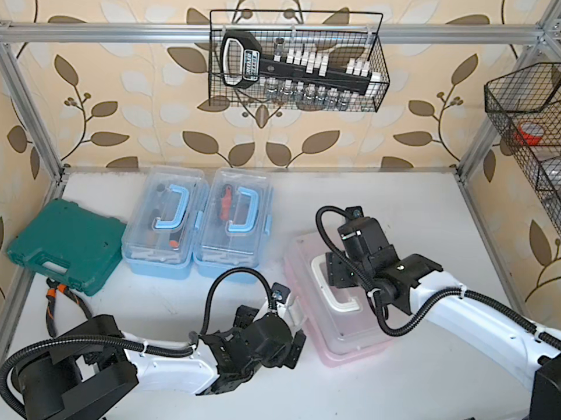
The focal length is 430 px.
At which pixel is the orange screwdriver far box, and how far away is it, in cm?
(225, 203), 105.0 cm
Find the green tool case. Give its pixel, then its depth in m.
(85, 245), 1.003 m
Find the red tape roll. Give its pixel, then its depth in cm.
(530, 139), 82.8 cm
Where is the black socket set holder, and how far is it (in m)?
(242, 61), 0.871 m
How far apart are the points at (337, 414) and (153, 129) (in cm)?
81.1
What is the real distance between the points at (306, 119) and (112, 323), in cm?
80.7
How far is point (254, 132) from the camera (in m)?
1.165
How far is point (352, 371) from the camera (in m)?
0.881
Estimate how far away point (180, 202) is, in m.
0.995
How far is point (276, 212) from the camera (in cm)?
115.9
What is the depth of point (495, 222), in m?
1.159
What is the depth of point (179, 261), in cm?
95.3
